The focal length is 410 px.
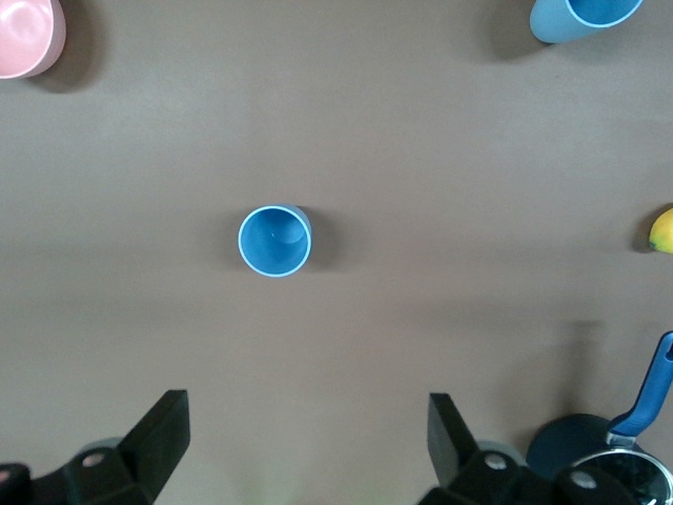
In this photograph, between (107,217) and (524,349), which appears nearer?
(107,217)

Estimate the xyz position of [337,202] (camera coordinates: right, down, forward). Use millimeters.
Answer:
(-3, -68, 535)

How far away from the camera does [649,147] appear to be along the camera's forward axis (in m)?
0.511

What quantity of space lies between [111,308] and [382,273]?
38.7cm

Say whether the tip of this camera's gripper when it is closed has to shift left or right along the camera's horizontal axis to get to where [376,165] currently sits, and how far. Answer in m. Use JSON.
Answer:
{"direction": "right", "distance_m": 0.059}

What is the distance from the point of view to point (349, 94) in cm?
50.3

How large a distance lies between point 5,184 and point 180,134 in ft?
0.817

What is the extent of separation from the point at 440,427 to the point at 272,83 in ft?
1.548

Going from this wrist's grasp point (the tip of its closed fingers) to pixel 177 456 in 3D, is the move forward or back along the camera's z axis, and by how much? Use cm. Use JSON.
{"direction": "back", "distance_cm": 2.3}

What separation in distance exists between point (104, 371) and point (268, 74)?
0.487m

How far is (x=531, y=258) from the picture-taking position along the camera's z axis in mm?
548

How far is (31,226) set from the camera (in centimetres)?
55.0

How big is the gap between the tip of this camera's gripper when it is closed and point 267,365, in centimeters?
45.2

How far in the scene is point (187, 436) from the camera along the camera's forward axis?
15.3 cm

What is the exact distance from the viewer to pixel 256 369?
59.5 centimetres

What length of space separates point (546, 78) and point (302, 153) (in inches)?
12.37

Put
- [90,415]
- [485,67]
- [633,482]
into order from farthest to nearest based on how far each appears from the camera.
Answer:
[90,415], [633,482], [485,67]

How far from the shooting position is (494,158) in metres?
0.518

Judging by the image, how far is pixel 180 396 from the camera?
0.466 feet

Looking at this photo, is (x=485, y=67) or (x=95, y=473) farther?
(x=485, y=67)

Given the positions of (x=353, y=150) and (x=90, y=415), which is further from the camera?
(x=90, y=415)

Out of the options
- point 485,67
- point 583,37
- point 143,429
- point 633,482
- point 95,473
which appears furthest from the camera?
point 633,482

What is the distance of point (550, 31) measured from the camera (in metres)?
0.452

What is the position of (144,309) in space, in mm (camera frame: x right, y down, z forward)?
(-277, 79, 576)

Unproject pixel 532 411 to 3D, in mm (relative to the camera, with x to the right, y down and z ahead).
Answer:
(290, 236, 605)

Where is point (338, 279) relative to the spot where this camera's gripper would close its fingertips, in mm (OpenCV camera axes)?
(9, -25, 396)

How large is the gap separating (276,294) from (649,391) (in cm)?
48.5
